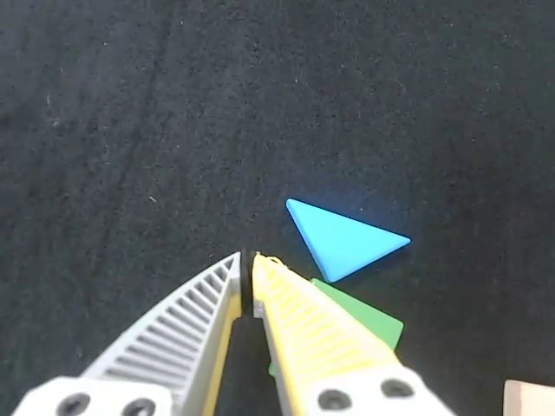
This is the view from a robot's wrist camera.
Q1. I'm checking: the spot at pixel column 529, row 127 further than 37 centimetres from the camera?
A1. No.

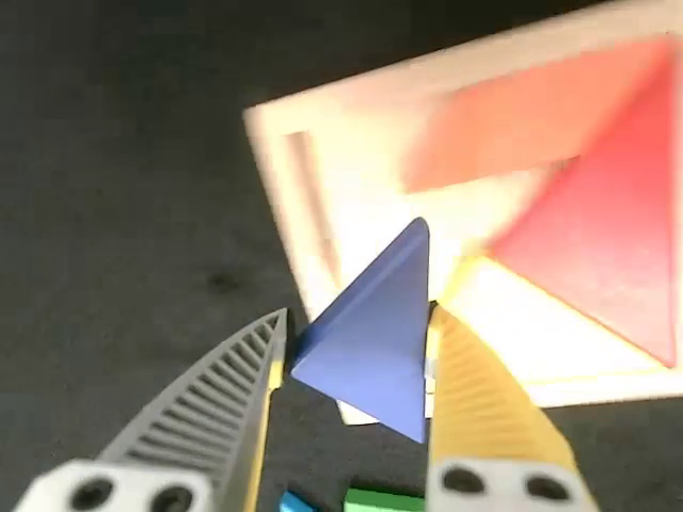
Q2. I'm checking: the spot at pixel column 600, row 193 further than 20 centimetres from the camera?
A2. No.

